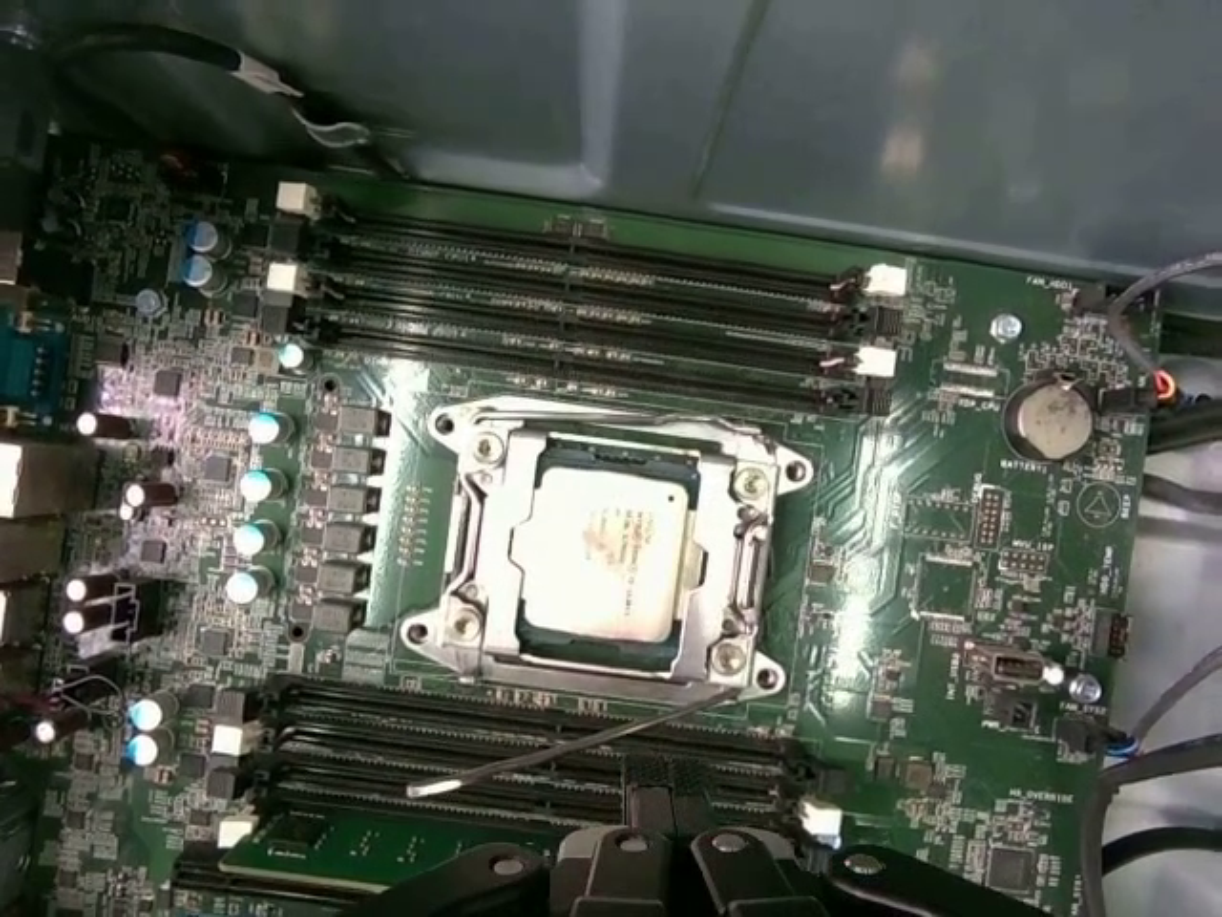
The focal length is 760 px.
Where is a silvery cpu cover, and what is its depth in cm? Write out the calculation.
Pixel: (482, 575)
Opposite edges: (452, 532), (766, 570)
Size in the image = sqrt((766 - 452)**2 + (570 - 532)**2) = 316 px
Real size ~ 8.3 cm
Distance = focal length * real size / size in the image = 760 * 8.3 / 316 = 20.0 cm
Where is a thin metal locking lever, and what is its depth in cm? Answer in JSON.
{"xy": [575, 742], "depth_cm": 19.6}
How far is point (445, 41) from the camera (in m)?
0.140
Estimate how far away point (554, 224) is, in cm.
20.0
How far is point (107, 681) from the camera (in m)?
0.191
